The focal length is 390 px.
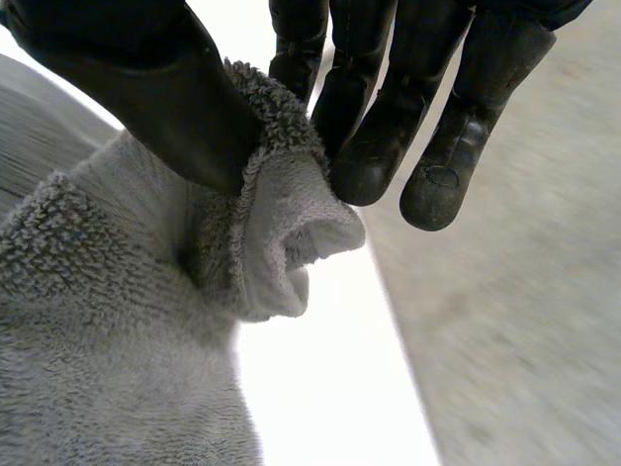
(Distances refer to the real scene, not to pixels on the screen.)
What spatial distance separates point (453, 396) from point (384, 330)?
0.462ft

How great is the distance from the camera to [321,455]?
0.364 meters

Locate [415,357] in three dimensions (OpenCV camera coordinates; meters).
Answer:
(0.171, 0.202, 0.635)

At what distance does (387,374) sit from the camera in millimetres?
555

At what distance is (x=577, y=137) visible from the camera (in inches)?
22.91

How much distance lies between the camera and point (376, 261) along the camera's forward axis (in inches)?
27.81

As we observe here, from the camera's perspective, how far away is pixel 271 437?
1.049 ft

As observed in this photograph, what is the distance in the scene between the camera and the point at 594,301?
1.733ft

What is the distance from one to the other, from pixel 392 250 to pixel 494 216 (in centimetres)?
17.7

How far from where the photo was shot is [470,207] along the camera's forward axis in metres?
0.643

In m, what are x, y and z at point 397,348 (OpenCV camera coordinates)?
(0.139, 0.186, 0.629)

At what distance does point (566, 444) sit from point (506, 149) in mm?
430

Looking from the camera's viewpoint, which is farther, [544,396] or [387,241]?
[387,241]

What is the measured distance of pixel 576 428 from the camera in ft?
1.669

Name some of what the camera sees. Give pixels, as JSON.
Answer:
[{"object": "towel", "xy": [282, 233]}]

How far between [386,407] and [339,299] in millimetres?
152
